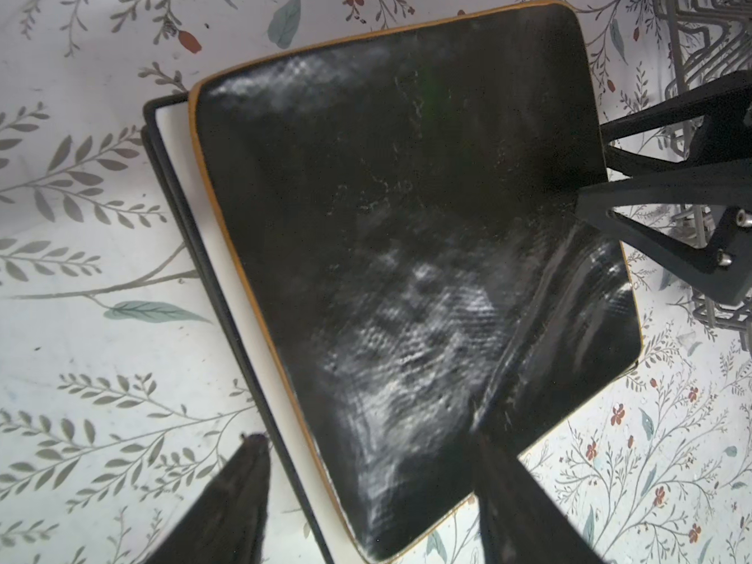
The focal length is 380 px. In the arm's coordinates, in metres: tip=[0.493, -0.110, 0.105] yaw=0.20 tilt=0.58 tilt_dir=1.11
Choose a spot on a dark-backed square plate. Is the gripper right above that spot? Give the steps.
Dark-backed square plate: at (399, 157)
Where the gripper would land: (317, 374)
Offset right in the picture ≈ 0.037 m
Offset up in the picture ≈ 0.082 m
Picture right, in the arm's axes = (cos(yaw), sin(yaw)) = (cos(0.20), sin(0.20)) = (0.980, 0.199)
Picture up, in the arm's axes = (-sin(yaw), cos(yaw)) = (-0.199, 0.980)
Move = offset right × picture right + offset up × picture up = 0.037 × (0.980, 0.199) + 0.082 × (-0.199, 0.980) = (0.020, 0.088) m
New position = tip + move = (0.493, -0.110) + (0.020, 0.088) = (0.513, -0.022) m
Distance to move = √(0.020² + 0.088²) = 0.090 m
Lined up (within 0.02 m)? 0.090 ≥ 0.02, so no
